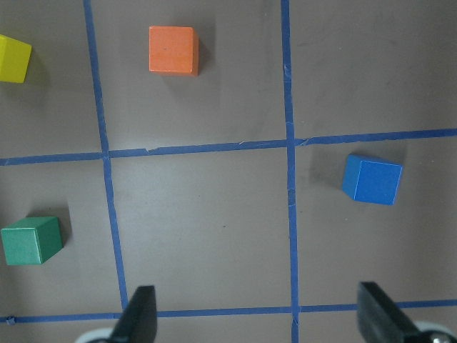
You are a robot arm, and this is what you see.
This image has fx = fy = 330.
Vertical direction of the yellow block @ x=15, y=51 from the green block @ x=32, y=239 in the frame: up
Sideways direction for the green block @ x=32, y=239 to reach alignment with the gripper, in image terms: right.
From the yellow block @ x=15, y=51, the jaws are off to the right as seen in the photo.
